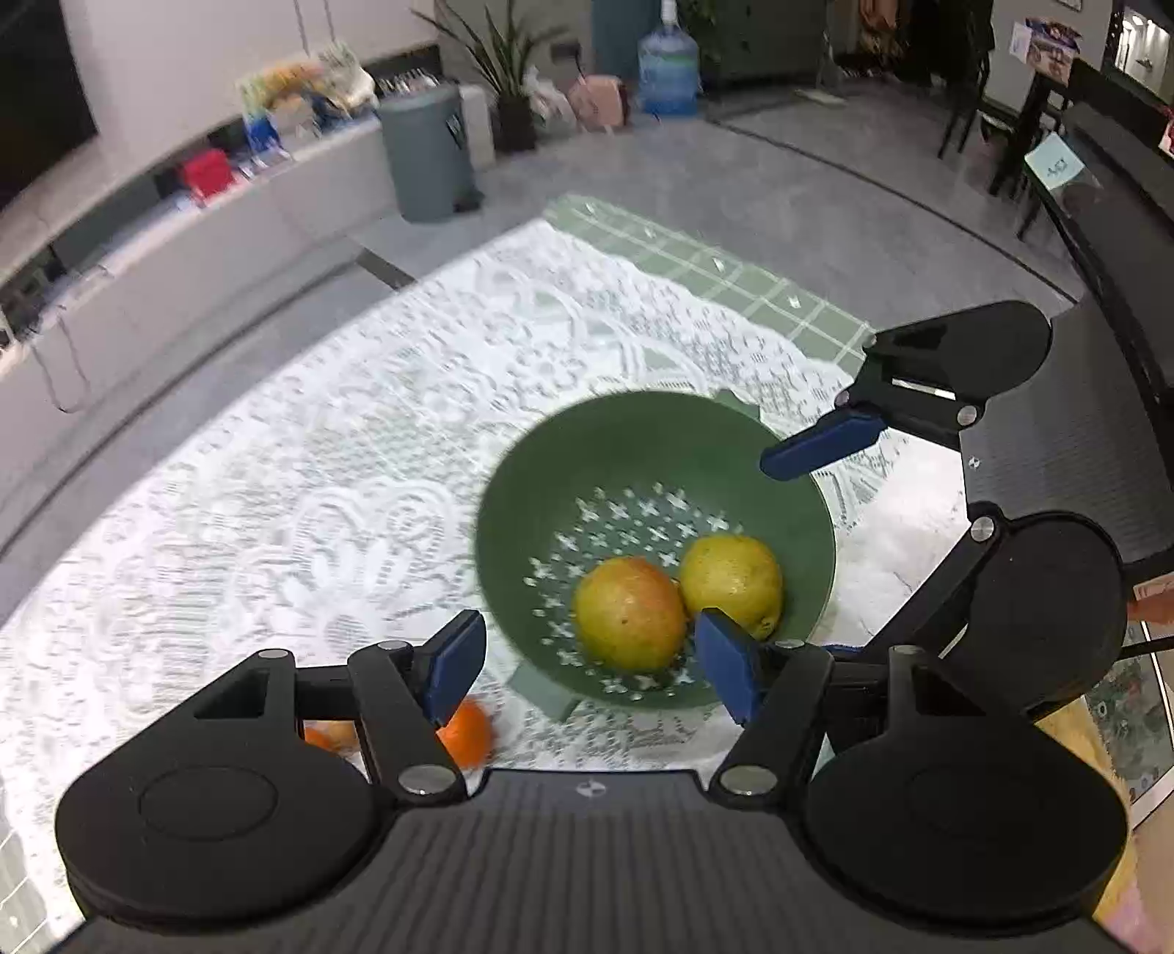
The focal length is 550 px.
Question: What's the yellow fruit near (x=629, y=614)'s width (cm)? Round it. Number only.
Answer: 6

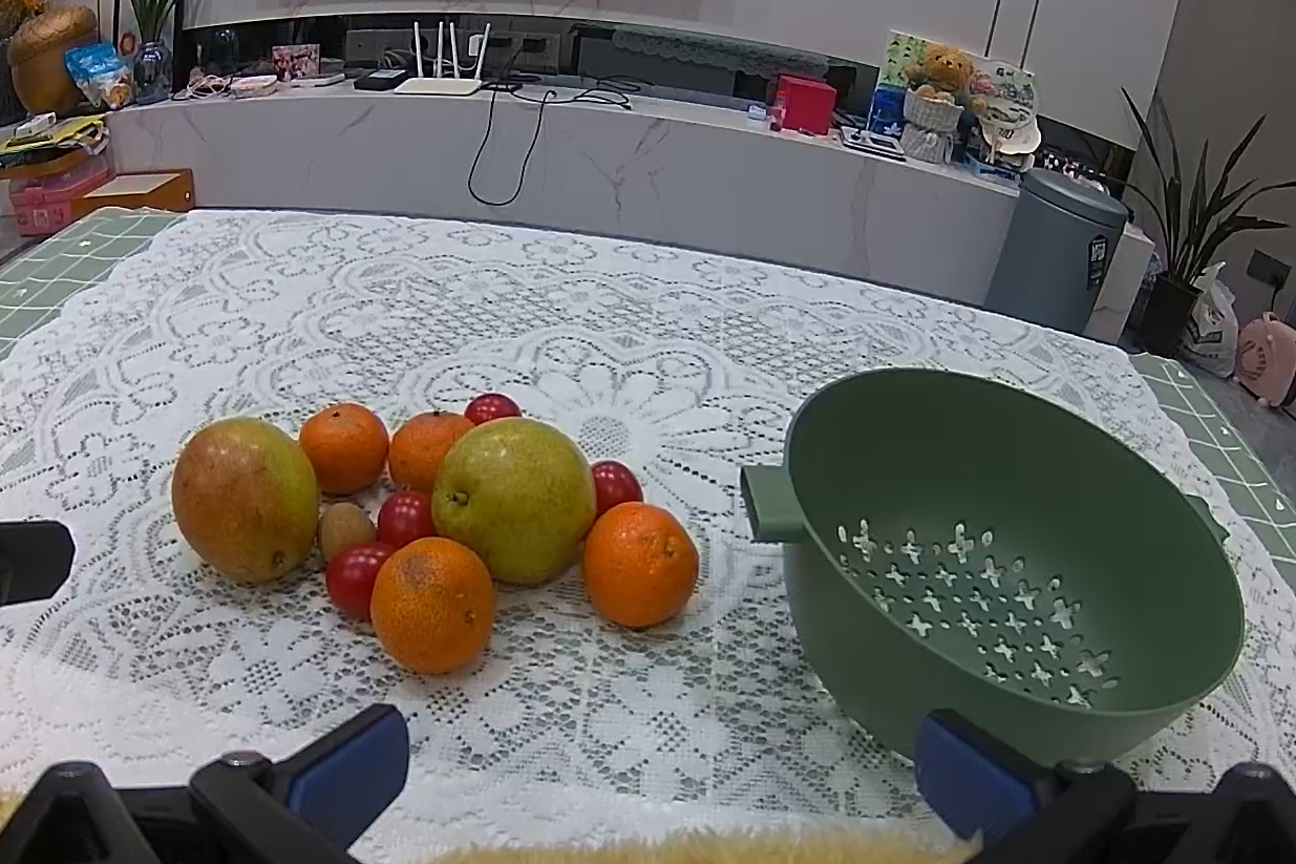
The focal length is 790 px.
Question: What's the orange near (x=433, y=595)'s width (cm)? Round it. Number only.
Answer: 4

